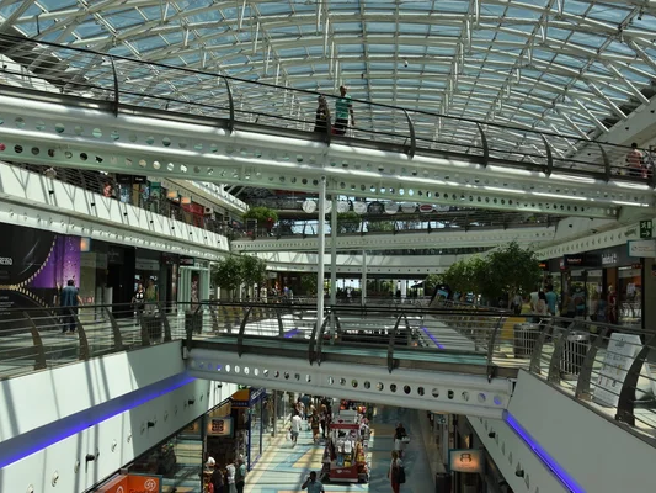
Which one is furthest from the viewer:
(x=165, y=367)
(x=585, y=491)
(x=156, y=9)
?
(x=156, y=9)

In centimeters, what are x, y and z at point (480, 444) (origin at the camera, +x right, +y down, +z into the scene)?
(381, 494, 1601)

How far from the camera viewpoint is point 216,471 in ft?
61.0

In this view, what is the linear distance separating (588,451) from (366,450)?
65.7ft

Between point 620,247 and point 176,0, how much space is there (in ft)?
62.8

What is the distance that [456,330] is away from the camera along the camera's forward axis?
15.7m

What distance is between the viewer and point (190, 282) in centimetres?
4207

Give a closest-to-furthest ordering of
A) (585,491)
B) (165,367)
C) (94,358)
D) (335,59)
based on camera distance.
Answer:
(585,491)
(94,358)
(165,367)
(335,59)

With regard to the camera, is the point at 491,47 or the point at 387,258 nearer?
the point at 491,47

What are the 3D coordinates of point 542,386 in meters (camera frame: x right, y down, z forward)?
(3.09, 2.01, 9.24)

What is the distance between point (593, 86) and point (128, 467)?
82.6 feet

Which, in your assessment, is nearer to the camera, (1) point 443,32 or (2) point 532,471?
(2) point 532,471

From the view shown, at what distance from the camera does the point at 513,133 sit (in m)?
42.6

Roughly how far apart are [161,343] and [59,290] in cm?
1126

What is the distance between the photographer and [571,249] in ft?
105

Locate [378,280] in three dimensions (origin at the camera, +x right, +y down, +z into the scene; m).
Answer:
(5.77, 3.87, 73.20)

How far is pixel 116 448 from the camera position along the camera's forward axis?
1224 cm

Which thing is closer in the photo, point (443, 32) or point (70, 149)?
point (70, 149)

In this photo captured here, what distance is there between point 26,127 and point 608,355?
989 cm

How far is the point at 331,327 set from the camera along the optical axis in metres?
14.2

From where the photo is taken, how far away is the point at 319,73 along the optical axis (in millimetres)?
34468

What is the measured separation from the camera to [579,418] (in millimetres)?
7321

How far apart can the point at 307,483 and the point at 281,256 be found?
38420 mm
